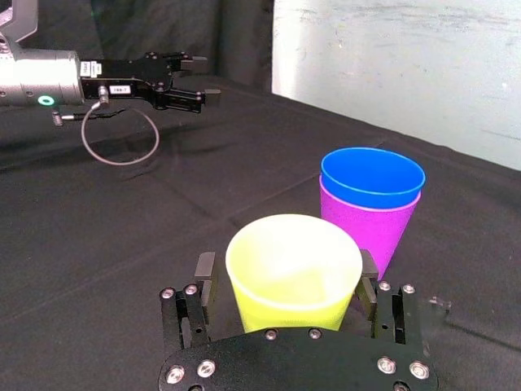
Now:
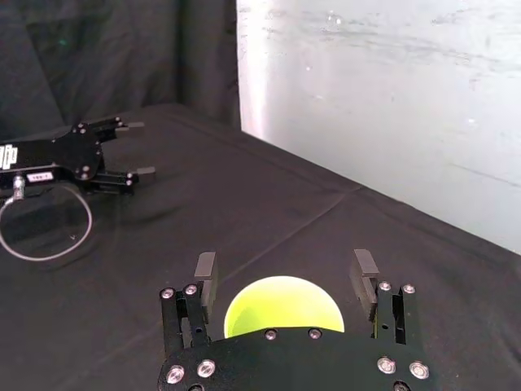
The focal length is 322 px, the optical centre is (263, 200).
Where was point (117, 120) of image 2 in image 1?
[183, 53]
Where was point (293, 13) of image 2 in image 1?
out of view
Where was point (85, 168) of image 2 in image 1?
[160, 83]
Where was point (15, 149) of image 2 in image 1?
[99, 64]
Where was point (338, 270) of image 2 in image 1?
hidden
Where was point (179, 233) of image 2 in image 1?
[233, 160]
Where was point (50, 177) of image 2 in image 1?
[128, 91]
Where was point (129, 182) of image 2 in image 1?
[198, 98]
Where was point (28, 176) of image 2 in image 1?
[111, 87]
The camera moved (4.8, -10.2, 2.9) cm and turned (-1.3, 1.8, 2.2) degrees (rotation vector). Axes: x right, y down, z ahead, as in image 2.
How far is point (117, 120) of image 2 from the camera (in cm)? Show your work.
Match in image 1: (183, 53)
Lens distortion: small
Corrected for the turn = (183, 53) rotated by (1.3, -1.8, -2.2) degrees = (165, 46)
Shift in y = 46 - 120 = -74 px
Pixels from centre = 46 - 200 = -154 px
Depth = (focal length × move down - pixels from centre × move ahead) / shift = (322 × (-10.2) - (-154) × 2.9) / (-74) = (-3284.4 - (-446.6)) / (-74) = -2837.8 / (-74) = 38.3 cm
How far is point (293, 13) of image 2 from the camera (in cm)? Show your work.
Match in image 1: out of view, so can't triangulate
Estimated depth ≈ 77.1 cm
